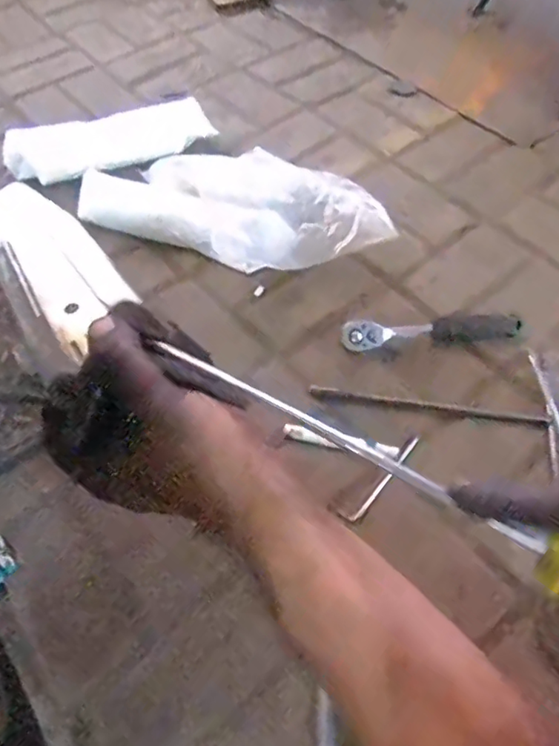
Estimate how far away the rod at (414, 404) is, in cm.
72.8
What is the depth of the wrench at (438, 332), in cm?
78.5
